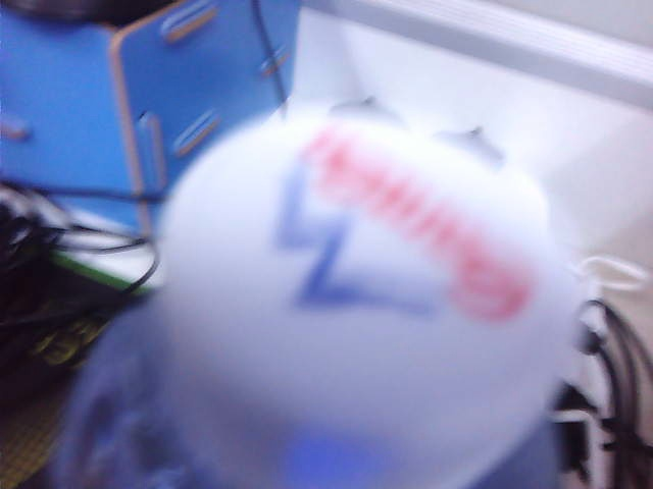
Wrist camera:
Which has more distance from the camera: pixel (54, 42) or pixel (348, 40)?
pixel (348, 40)
What's the distance from my viewpoint to pixel (50, 85)? Round it. Say it as you would aloud.
eight inches
What's the range from the camera to pixel (10, 143)? Round it. Say it as you would aloud.
ten inches
Quick one: depth of pixel (192, 77)? Round it. Say it as you would aloud.
ten inches
what depth is pixel (631, 369) at
Round it. Say it as you would aloud.
thirteen inches
Report the depth value at pixel (245, 96). Round it. Say it as you would aloud.
twelve inches
Give an estimate of the distance between pixel (54, 42) and pixel (50, 85). Round it. Say it as you would aloud.
one inch
